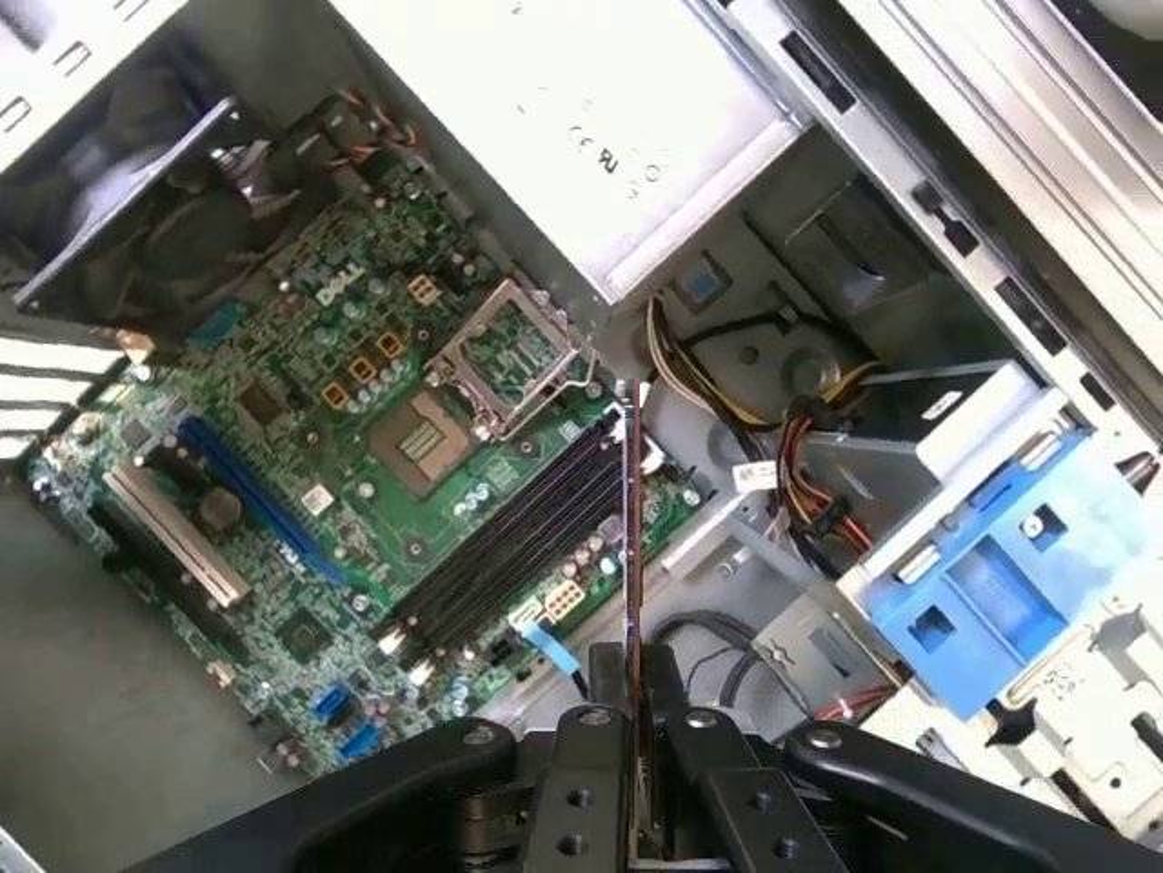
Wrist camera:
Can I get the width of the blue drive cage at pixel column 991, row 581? I'd put it at 4.5cm.
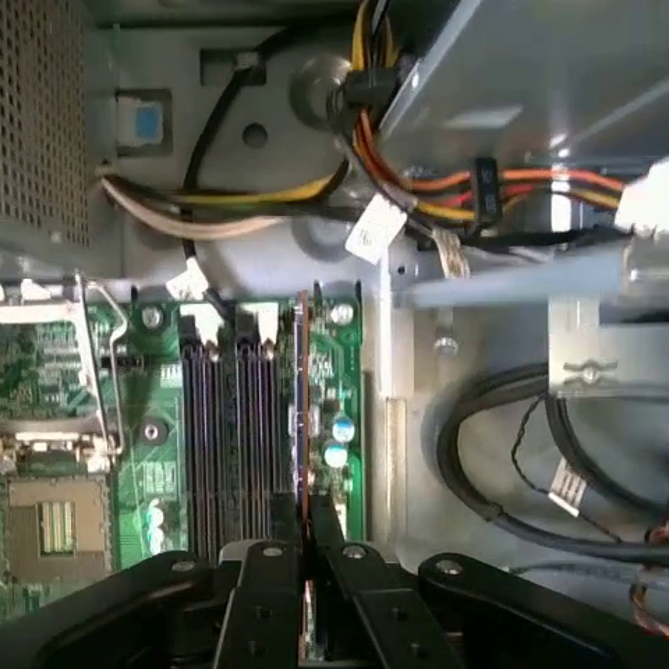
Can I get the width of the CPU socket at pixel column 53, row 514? I'd put it at 3.9cm.
